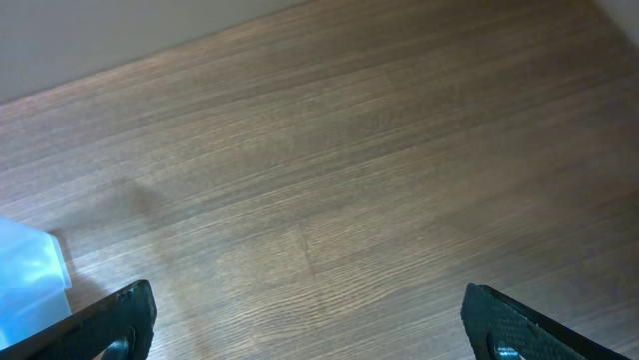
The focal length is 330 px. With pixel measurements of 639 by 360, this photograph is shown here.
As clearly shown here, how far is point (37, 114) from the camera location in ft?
1.32

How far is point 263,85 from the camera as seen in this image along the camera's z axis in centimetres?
40.8

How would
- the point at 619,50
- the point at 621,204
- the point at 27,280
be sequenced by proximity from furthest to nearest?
the point at 619,50, the point at 621,204, the point at 27,280

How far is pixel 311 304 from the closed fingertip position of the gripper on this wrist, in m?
0.24

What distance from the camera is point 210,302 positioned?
1.060 ft

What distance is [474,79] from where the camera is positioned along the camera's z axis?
0.40 metres

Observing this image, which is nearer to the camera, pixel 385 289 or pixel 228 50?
pixel 385 289

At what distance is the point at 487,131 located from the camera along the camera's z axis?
37.9 centimetres

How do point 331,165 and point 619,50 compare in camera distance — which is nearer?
point 331,165

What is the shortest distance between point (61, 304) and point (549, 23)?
668 mm

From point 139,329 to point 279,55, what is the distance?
0.39 metres

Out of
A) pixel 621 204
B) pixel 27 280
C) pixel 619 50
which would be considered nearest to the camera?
pixel 27 280

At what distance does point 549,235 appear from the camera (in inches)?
13.26

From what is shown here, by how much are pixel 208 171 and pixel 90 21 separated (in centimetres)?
21.4

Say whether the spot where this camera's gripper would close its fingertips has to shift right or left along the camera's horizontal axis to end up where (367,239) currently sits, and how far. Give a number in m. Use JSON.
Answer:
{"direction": "right", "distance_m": 0.054}

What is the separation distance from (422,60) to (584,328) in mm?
336

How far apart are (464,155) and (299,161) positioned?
19.0cm

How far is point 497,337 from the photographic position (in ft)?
0.26

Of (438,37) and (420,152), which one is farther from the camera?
(438,37)

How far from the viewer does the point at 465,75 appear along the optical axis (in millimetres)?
406

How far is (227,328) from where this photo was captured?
31.5 cm

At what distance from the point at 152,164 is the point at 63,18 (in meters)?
0.18

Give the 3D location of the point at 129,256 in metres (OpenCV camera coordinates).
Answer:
(-0.198, 0.082, 0.340)

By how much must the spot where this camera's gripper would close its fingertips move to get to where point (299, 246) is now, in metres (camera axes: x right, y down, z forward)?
(-0.018, 0.036, 0.245)

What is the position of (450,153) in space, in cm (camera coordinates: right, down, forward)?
(15.4, -2.9, 37.1)

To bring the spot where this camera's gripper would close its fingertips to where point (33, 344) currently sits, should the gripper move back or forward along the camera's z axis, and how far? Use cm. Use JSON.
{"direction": "back", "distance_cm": 3.6}

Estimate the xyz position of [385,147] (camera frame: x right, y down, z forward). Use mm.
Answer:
(80, -36, 375)
